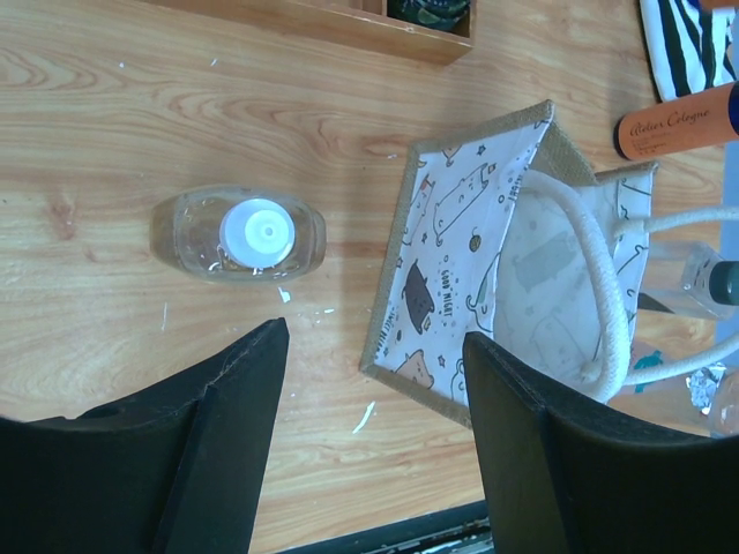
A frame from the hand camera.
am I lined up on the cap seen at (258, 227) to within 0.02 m no
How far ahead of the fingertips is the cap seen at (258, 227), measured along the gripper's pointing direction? 1.9 in
